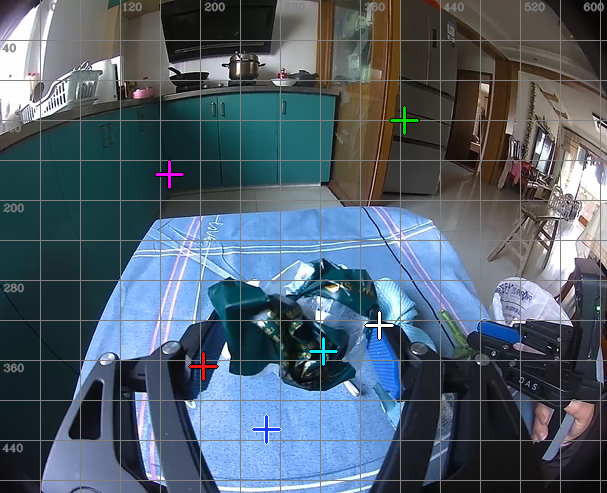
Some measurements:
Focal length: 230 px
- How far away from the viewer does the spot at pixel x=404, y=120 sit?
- 144.8 cm.
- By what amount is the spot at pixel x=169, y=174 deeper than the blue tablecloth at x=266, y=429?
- 136.1 cm.
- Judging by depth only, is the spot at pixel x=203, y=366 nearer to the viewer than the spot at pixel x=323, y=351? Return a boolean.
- True
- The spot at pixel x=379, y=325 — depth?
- 9.0 cm.
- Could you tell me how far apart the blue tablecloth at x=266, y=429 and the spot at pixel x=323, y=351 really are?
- 12.3 cm.
